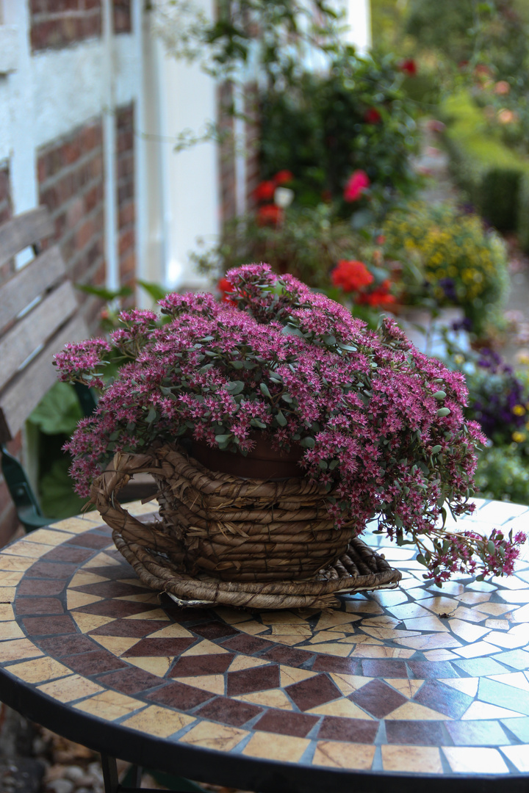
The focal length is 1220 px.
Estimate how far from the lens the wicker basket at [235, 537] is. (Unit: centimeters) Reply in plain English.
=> The distance between the lens and the wicker basket at [235, 537] is 106.5 centimeters.
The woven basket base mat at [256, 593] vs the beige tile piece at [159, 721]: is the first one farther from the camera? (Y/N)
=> Y
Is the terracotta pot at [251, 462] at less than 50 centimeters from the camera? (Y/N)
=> N
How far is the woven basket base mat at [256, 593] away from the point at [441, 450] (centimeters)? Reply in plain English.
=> Between the woven basket base mat at [256, 593] and the point at [441, 450], the distance is 20.8 centimeters.
